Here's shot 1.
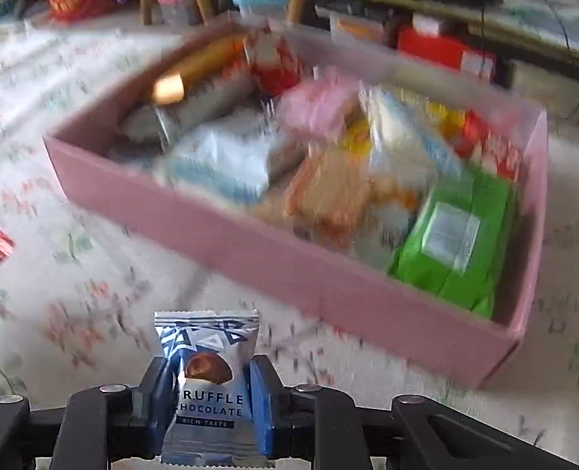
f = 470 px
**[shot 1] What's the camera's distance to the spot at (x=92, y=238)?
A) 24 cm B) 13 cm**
A

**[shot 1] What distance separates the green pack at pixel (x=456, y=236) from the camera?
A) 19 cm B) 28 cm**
A

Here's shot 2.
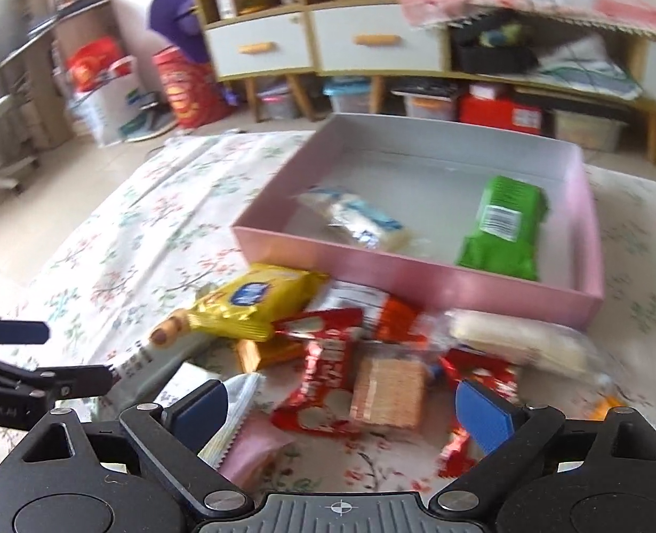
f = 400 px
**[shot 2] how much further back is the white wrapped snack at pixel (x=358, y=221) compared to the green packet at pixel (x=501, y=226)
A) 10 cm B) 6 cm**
B

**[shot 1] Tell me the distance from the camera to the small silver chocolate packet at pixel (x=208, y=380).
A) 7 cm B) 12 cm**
B

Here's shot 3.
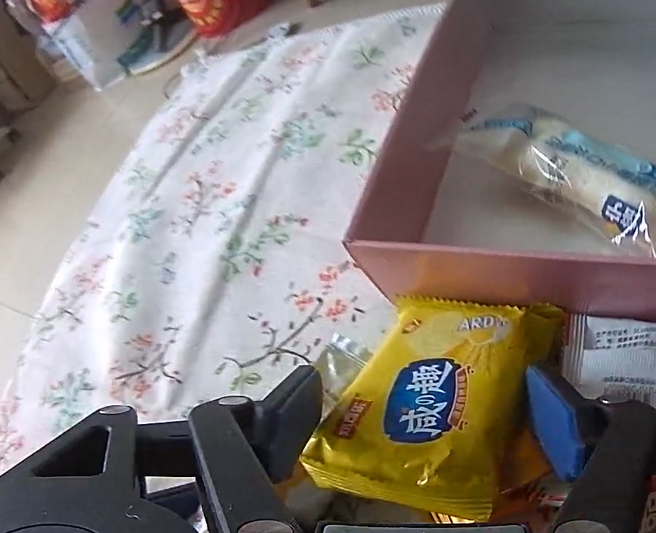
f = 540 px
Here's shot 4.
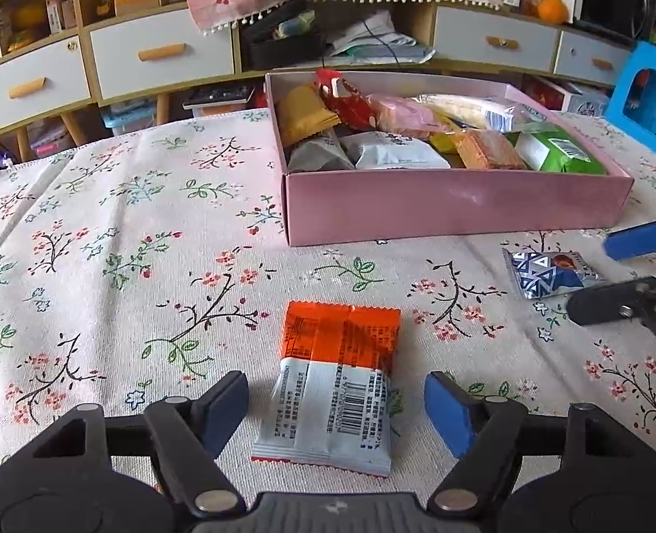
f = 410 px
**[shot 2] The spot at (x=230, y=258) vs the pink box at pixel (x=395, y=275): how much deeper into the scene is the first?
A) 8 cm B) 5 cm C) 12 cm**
A

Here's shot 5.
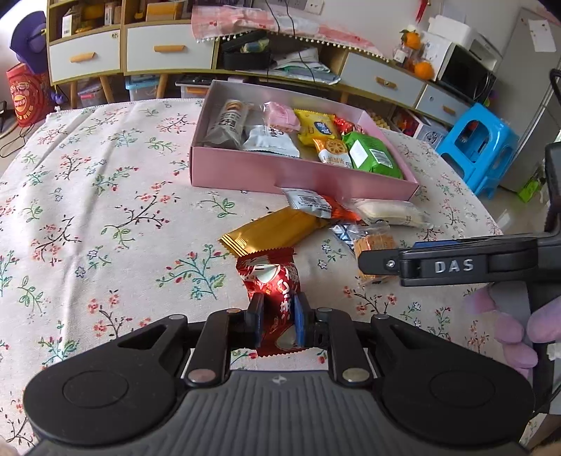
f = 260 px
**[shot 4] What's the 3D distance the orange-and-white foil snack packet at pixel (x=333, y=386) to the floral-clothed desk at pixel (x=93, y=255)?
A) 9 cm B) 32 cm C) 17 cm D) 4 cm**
C

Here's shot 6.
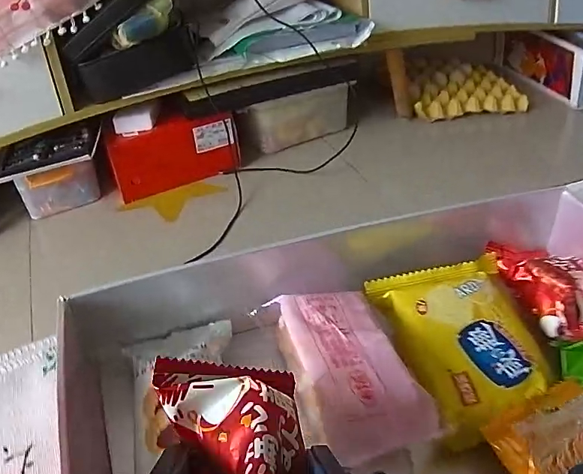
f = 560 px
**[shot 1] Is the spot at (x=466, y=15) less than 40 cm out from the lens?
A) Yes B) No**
B

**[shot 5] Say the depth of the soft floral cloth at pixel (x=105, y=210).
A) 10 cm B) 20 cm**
B

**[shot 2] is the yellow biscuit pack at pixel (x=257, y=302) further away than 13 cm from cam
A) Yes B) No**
A

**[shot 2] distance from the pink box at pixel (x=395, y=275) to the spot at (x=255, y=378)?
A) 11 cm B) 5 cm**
A

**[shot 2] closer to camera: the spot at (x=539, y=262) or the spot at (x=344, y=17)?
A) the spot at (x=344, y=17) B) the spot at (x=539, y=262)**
B

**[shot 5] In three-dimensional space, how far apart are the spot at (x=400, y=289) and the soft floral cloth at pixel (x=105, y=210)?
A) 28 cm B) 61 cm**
A

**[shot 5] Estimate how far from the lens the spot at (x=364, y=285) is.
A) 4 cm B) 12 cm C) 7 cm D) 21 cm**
D

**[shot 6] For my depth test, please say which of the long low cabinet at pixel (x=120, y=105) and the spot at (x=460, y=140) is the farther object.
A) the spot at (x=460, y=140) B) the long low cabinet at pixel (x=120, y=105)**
A

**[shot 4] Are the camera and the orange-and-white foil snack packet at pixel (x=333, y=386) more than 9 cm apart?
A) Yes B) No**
A

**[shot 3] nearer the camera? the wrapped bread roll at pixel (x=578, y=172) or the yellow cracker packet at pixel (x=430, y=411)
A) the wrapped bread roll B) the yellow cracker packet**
B

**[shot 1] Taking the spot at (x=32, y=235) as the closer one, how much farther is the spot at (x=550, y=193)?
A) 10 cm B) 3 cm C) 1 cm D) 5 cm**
D

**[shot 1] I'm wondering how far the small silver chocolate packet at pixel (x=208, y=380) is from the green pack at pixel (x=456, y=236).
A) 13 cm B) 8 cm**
A

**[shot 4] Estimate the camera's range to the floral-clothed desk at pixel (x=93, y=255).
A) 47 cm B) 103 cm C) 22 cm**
C

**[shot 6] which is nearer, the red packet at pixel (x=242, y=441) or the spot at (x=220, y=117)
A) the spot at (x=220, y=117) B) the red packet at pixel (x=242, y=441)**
B

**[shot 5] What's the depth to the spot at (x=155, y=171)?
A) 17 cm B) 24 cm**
B

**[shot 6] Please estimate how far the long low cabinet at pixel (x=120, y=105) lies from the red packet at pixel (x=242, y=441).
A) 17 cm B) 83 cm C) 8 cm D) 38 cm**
B

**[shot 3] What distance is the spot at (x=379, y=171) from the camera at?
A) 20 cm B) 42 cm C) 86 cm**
A

